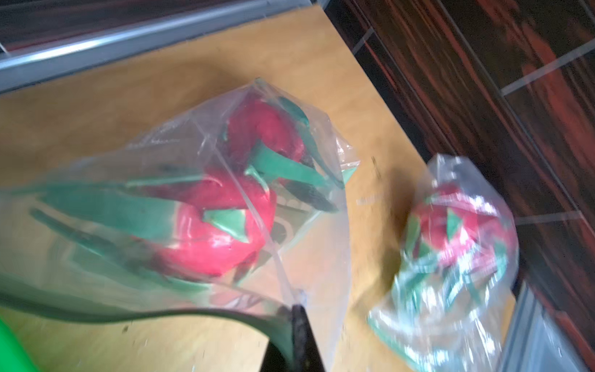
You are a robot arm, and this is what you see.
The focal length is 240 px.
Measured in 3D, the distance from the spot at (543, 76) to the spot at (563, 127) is 8.0 cm.
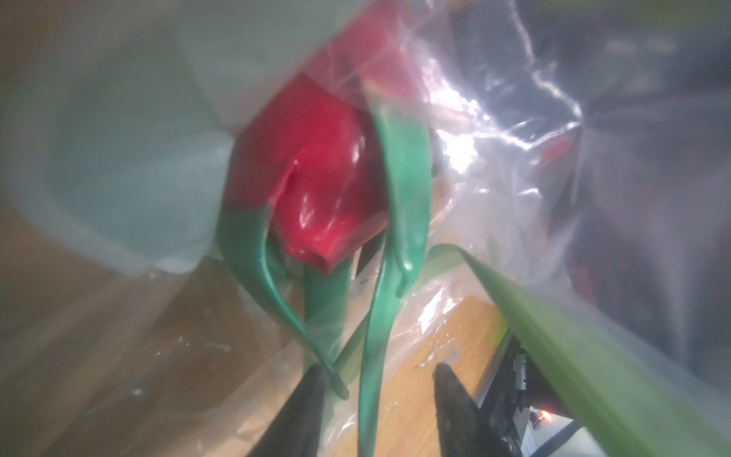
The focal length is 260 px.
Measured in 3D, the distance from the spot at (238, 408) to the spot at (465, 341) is 20.8 cm.
